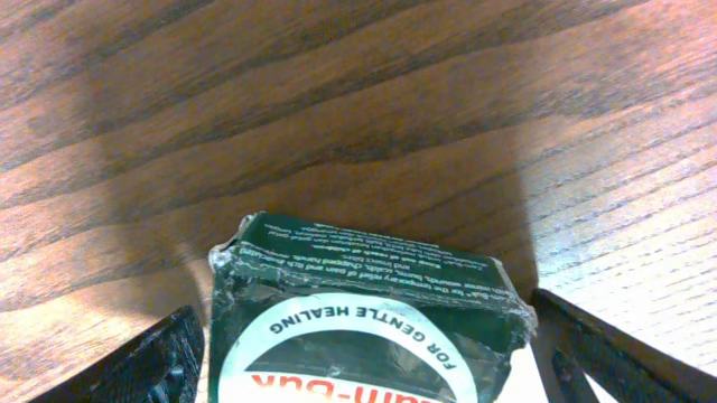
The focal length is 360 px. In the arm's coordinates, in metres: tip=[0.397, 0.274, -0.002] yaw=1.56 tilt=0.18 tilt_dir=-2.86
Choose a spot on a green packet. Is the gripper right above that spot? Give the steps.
Green packet: at (362, 317)
Spot straight below the gripper: (354, 333)
Offset right in the image ~ 0.003 m
Offset up in the image ~ 0.018 m
Image right, in the arm's axes = (cos(yaw), sin(yaw)) = (cos(1.56), sin(1.56)) = (0.011, 1.000)
Image up, in the arm's axes = (-sin(yaw), cos(yaw)) = (-1.000, 0.011)
Move = offset right * image right + offset up * image up = 0.003 * (0.011, 1.000) + 0.018 * (-1.000, 0.011) = (-0.018, 0.003) m
New position = tip + move = (0.397, 0.274) + (-0.018, 0.003) = (0.379, 0.277) m
Distance to move = sqrt((-0.018)**2 + 0.003**2) = 0.018 m
Lined up (within 0.02 m)? 0.018 < 0.02, so yes
